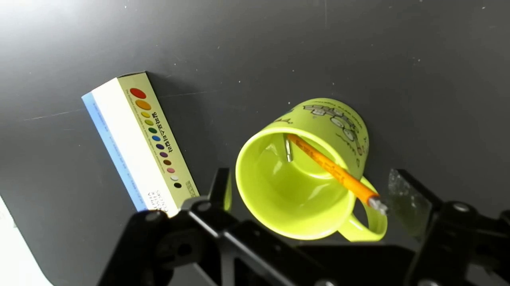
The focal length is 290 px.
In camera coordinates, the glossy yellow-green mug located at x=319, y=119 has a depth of 20.9cm.
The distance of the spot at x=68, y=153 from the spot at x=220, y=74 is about 33.6cm.
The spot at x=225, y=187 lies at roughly 13.4cm from the camera.
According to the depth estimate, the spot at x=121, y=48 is 35.2cm from the camera.
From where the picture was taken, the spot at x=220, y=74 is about 30.6cm away.
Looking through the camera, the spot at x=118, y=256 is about 8.8cm away.
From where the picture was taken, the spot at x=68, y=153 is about 48.2cm away.
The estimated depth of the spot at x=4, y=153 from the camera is 57.9cm.
